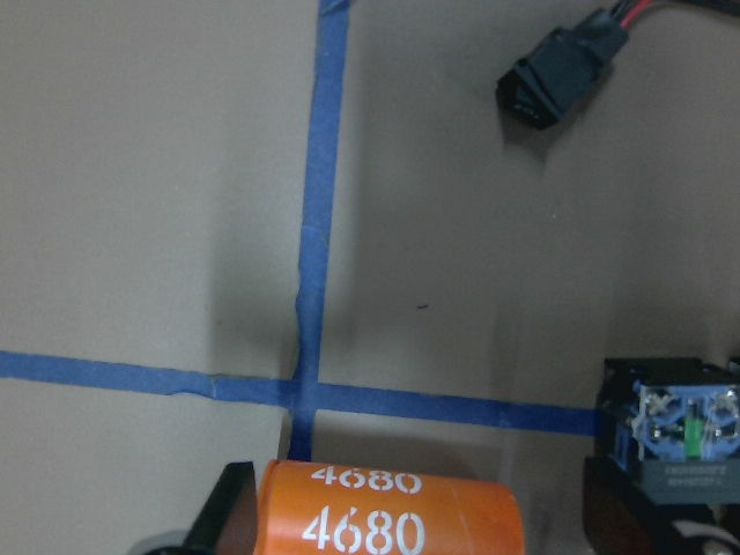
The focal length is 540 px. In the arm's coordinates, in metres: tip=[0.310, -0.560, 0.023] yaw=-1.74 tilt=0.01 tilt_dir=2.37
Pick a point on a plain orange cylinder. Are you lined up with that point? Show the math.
Plain orange cylinder: pixel (330, 509)
Where the gripper would land: (409, 429)
Offset right in the picture ≈ -0.024 m
Offset up in the picture ≈ -0.007 m
Picture right, in the arm's axes = (cos(yaw), sin(yaw)) = (cos(-1.74), sin(-1.74)) = (-0.168, -0.986)
Picture up, in the arm's axes = (-sin(yaw), cos(yaw)) = (0.986, -0.168)
Move = offset right × picture right + offset up × picture up = -0.024 × (-0.168, -0.986) + (-0.007) × (0.986, -0.168) = (-0.003, 0.025) m
Target = tip + move = (0.310, -0.560) + (-0.003, 0.025) = (0.307, -0.535) m
Length of the move = √((-0.003)² + 0.025²) = 0.025 m
Lined up (within 0.02 m)? 0.025 ≥ 0.02, so no
